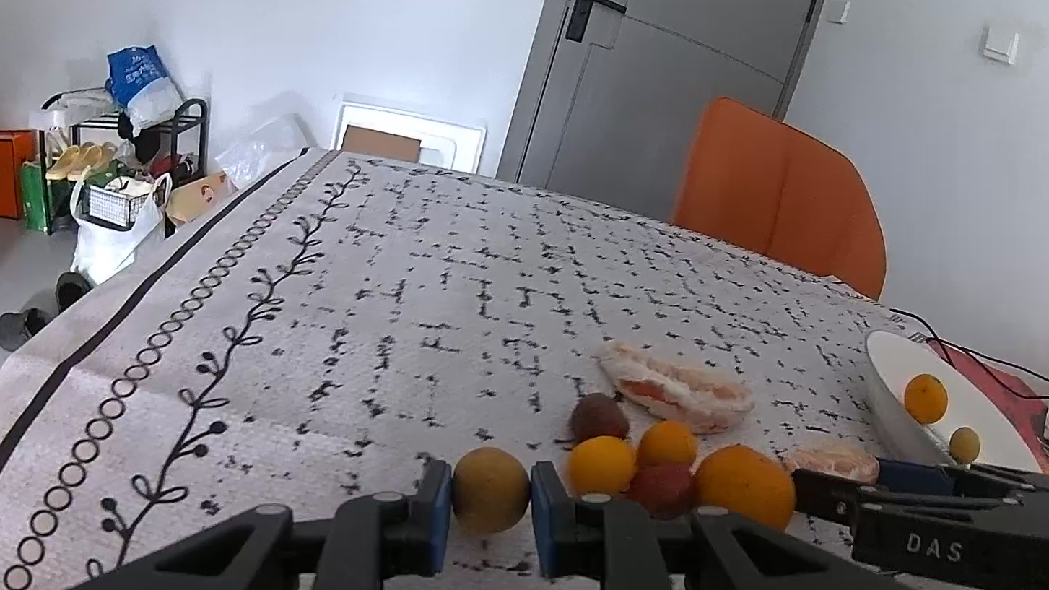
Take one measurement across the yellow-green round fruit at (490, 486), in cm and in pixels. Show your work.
Actual size: about 2.4 cm
Edge pixels: (490, 447), (490, 534)
Size in pixels = 534 - 447 = 87 px
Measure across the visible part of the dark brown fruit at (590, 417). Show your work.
Actual size: about 2.1 cm
Edge pixels: (570, 419), (624, 414)
Size in pixels = sqrt((624 - 570)^2 + (419 - 414)^2) = 54 px
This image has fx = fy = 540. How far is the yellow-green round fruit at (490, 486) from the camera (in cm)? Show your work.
Distance = focal length * actual size / size in pixels = 540 * 2.4 / 87 = 14.9 cm
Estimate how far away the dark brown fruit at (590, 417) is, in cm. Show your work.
Distance = focal length * actual size / size in pixels = 540 * 2.1 / 54 = 21.0 cm
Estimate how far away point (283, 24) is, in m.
1.337
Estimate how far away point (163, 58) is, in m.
1.338
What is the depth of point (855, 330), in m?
0.421
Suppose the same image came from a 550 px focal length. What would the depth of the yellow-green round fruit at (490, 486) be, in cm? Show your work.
Distance = focal length * actual size / size in pixels = 550 * 2.4 / 87 = 15.2 cm
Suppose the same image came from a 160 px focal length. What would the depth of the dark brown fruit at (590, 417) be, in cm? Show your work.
Distance = focal length * actual size / size in pixels = 160 * 2.1 / 54 = 6.2 cm
